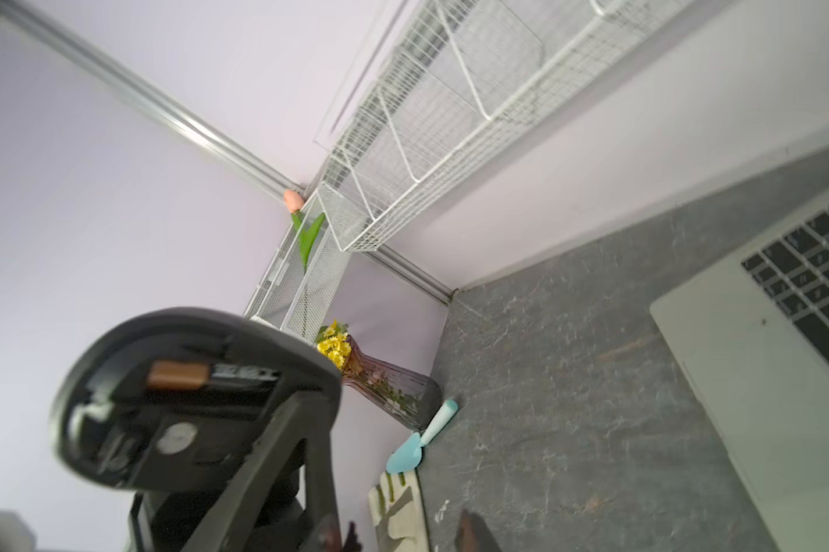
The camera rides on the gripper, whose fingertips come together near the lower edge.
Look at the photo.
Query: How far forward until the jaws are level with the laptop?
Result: 23.5 centimetres
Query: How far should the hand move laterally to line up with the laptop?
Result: 35.0 centimetres right
